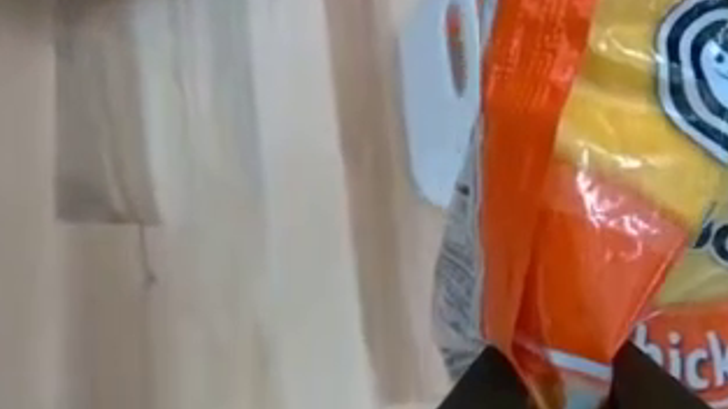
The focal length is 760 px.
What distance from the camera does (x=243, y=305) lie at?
1.127 ft

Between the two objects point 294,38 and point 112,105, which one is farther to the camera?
point 294,38

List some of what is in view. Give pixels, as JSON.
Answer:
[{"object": "orange packet", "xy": [694, 238]}]

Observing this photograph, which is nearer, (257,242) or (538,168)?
(538,168)

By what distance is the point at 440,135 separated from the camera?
0.407 meters

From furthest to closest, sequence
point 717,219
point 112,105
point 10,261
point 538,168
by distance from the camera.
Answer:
point 112,105, point 10,261, point 717,219, point 538,168

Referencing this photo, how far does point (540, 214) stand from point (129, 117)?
0.297 meters

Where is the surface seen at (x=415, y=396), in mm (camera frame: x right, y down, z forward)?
(26, 95, 366)

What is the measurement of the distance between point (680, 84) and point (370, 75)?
348 mm

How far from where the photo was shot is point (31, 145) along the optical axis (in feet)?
1.073

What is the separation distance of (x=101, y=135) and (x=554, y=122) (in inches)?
11.42

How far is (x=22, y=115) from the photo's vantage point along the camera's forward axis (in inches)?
13.00

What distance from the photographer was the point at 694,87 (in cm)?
8.9

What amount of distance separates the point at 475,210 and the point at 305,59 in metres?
0.331

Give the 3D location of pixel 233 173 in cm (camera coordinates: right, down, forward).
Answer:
(-5.9, -1.4, 36.6)

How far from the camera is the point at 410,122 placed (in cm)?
42.7

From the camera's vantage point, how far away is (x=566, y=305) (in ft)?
0.275

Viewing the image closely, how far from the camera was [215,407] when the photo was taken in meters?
0.321
